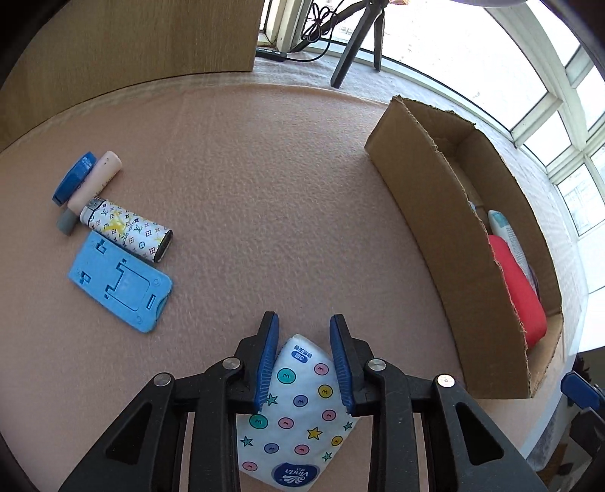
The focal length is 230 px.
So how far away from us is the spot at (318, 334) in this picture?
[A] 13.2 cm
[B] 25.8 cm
[A] 13.2 cm
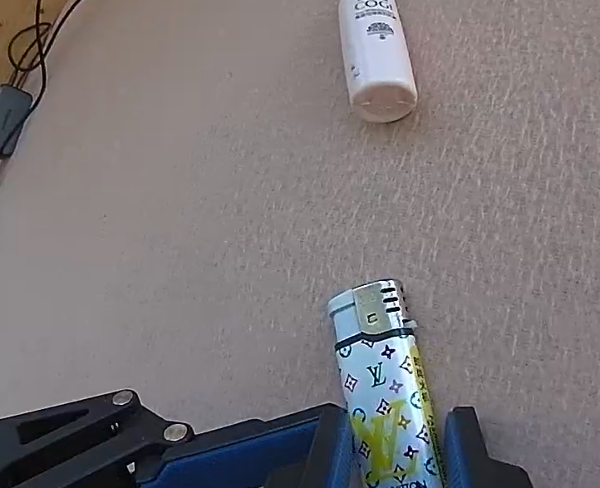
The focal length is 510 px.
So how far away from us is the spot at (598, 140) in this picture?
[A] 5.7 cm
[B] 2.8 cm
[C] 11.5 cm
[C] 11.5 cm
